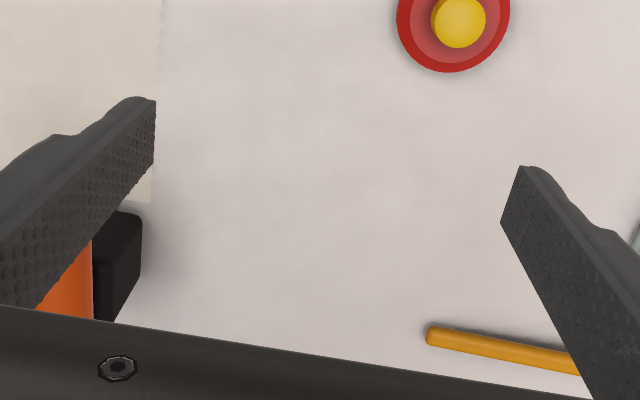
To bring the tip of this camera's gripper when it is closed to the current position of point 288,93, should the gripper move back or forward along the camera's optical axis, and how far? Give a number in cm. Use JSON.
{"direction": "forward", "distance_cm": 16.3}

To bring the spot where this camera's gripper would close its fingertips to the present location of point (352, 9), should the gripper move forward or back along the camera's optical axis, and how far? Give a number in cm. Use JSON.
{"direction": "forward", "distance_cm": 14.0}

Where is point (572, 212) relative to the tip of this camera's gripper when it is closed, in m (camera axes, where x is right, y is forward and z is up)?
(0.070, -0.037, -0.017)

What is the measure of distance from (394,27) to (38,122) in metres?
0.242

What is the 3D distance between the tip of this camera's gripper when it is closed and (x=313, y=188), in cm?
19.2

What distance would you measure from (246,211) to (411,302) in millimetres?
143

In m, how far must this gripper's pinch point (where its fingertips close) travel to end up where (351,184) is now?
0.190

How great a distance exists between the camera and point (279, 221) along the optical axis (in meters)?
0.411

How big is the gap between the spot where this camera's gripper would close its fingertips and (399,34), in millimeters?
167

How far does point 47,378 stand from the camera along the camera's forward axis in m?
0.067

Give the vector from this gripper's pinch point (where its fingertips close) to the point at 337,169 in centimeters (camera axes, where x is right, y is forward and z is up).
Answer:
(0.7, 18.5, 0.8)

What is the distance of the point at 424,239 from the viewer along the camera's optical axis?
0.413 m

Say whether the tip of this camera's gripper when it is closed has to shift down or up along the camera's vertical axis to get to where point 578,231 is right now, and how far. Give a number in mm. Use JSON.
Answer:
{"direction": "down", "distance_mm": 22}

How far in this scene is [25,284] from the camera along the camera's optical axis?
122 millimetres

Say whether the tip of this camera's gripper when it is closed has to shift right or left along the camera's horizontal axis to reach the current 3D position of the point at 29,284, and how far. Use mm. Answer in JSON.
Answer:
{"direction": "left", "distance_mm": 67}

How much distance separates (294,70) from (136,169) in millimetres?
196

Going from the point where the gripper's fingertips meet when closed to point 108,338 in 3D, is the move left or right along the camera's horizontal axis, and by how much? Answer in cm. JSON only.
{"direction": "left", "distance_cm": 3.3}

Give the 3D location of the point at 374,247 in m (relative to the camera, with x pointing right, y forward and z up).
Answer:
(0.039, 0.417, -0.034)

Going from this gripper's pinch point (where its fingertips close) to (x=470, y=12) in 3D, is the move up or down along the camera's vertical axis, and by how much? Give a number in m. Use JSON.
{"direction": "up", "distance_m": 0.089}

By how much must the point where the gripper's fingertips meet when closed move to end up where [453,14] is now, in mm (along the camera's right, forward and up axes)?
(68, 109, 89)
